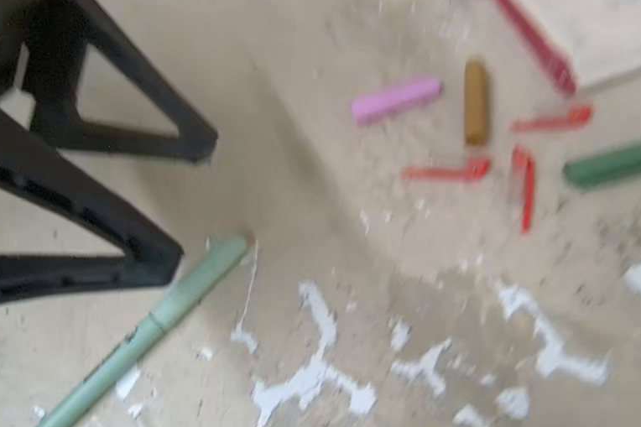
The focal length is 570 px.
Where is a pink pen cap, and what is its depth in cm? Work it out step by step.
Pixel: (419, 92)
Endpoints: (351, 114), (442, 84)
Size in pixels = sqrt((442 - 351)^2 + (114 - 84)^2) = 96 px
Real size: about 6.0 cm
Distance from the camera = focal length * real size / size in pixels = 570 * 6.0 / 96 = 35.6 cm
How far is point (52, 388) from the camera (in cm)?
28.1
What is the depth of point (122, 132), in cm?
24.4
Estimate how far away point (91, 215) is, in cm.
15.6
